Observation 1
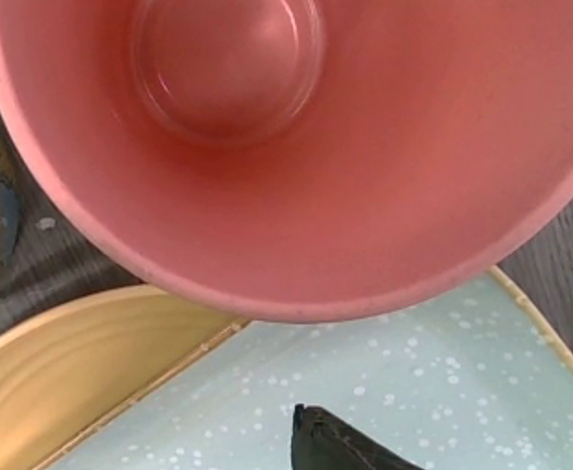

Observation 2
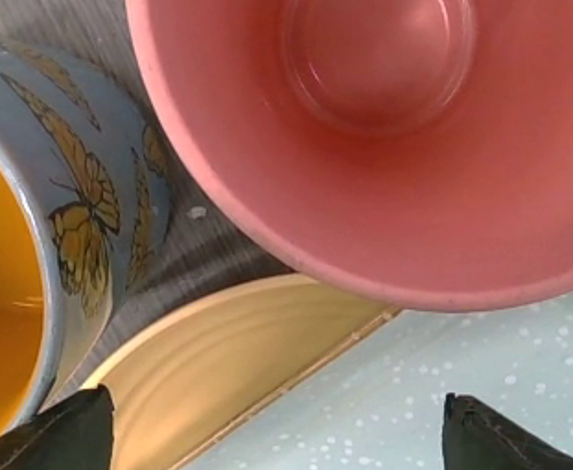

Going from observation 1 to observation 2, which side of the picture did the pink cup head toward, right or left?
right
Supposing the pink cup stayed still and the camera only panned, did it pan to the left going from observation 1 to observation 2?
yes
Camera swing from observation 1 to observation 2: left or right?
left
